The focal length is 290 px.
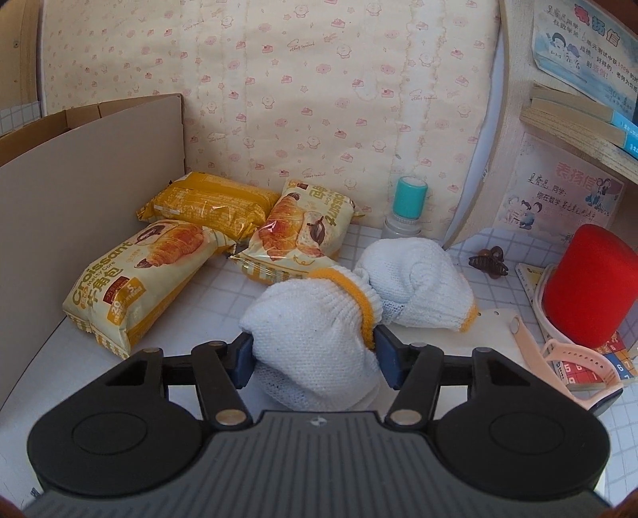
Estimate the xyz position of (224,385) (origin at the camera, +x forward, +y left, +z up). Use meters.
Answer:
(0.069, 0.025, -0.032)

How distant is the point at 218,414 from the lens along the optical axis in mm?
57

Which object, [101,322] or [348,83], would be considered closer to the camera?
[101,322]

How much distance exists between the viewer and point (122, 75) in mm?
229

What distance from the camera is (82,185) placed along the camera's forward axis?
0.510 feet

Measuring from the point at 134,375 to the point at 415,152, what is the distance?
253 millimetres

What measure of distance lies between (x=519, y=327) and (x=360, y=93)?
0.721 ft

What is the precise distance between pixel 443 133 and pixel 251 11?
0.198 meters

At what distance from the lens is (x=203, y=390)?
0.066 meters

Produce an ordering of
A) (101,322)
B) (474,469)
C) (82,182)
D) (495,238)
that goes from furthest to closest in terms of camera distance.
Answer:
(495,238), (82,182), (101,322), (474,469)

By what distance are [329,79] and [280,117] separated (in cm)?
5.6

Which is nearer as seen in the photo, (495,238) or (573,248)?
(573,248)

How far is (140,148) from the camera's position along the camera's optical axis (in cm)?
20.9

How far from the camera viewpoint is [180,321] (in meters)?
0.177

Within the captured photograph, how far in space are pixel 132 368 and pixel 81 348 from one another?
12.7 cm

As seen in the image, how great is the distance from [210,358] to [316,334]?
0.042 m

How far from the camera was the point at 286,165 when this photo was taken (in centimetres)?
27.5

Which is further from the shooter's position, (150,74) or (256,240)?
(150,74)

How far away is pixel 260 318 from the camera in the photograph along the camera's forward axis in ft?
0.377

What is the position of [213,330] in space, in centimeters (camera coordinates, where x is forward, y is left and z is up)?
(17.5, 6.7, -4.5)

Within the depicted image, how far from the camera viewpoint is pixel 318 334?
0.111 m

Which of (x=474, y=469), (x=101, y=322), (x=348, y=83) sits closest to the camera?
(x=474, y=469)

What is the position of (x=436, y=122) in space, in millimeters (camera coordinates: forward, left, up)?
(218, -97, 114)
